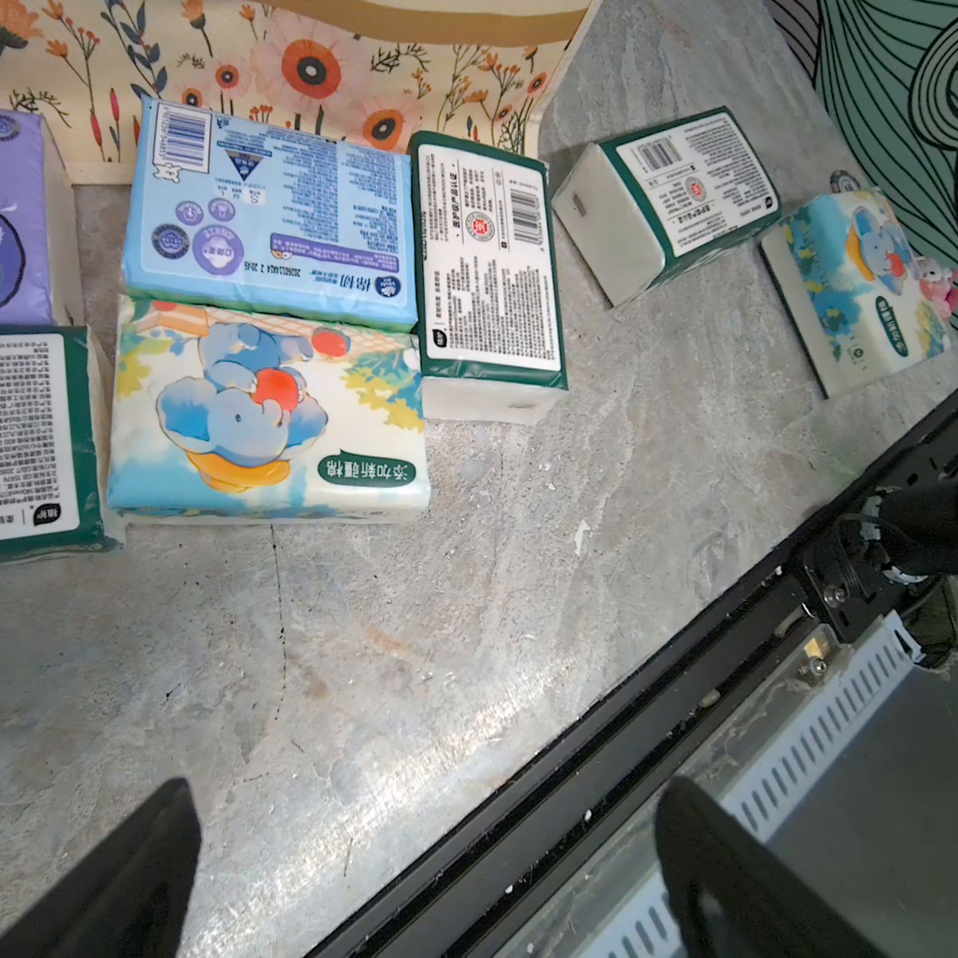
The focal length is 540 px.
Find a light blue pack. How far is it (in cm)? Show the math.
Location: (270, 214)
Opposite edges: (131, 195), (413, 236)
Apparent span = sqrt((413 - 131)^2 + (236 - 195)^2) = 285 px
True span ≈ 13.3 cm
Distance = focal length * true span / apparent span = 540 * 13.3 / 285 = 25.2 cm
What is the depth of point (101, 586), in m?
0.259
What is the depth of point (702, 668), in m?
0.353
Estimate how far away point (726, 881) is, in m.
0.074
